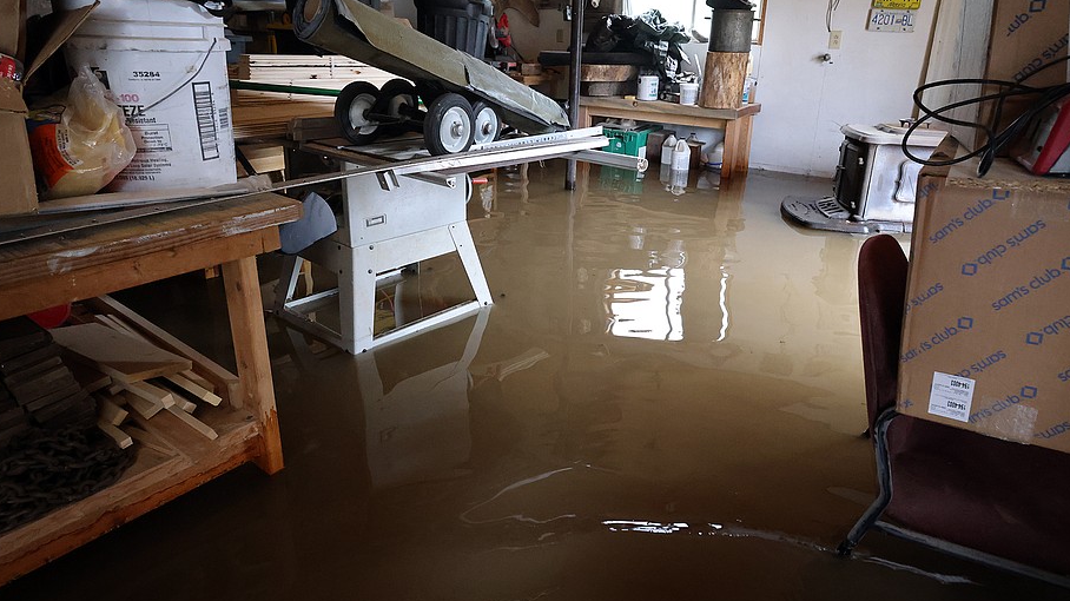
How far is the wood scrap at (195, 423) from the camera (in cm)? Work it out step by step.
Opposite edges: (170, 407), (217, 438)
Actual size ≈ 13.2 cm
Size in the image = √((217 - 170)² + (438 - 407)²) = 56 px
Focal length ≈ 640 px
Distance from the camera = focal length × actual size / size in the image = 640 × 13.2 / 56 = 150.9 cm
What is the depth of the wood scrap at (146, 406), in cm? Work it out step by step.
Opposite edges: (122, 393), (164, 409)
Actual size ≈ 10.9 cm
Size in the image = √((164 - 122)² + (409 - 393)²) = 45 px
Distance from the camera = focal length × actual size / size in the image = 640 × 10.9 / 45 = 155.0 cm
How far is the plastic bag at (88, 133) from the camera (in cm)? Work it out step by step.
Opposite edges: (38, 186), (122, 110)
Actual size ≈ 21.2 cm
Size in the image = √((122 - 38)² + (186 - 110)²) = 113 px
Distance from the camera = focal length × actual size / size in the image = 640 × 21.2 / 113 = 120.1 cm
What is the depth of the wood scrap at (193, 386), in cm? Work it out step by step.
Opposite edges: (171, 375), (220, 404)
Actual size ≈ 14.2 cm
Size in the image = √((220 - 171)² + (404 - 375)²) = 57 px
Distance from the camera = focal length × actual size / size in the image = 640 × 14.2 / 57 = 159.4 cm
